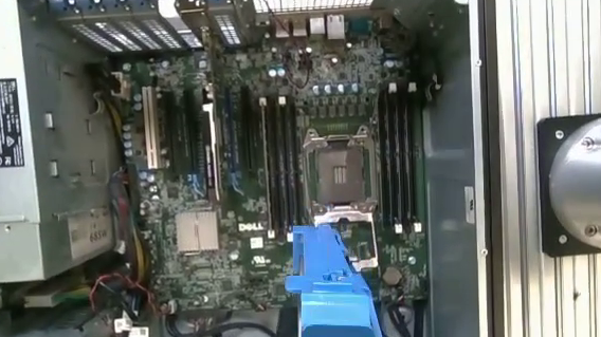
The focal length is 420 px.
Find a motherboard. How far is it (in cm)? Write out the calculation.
Pixel: (275, 135)
Opposite edges: (132, 182), (422, 157)
Apparent span = sqrt((422 - 132)^2 + (182 - 157)^2) = 291 px
Real span ≈ 31.7 cm
Distance = focal length * real span / apparent span = 420 * 31.7 / 291 = 45.8 cm
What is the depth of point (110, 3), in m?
0.33
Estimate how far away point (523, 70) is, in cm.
47.6
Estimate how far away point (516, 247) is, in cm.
49.4
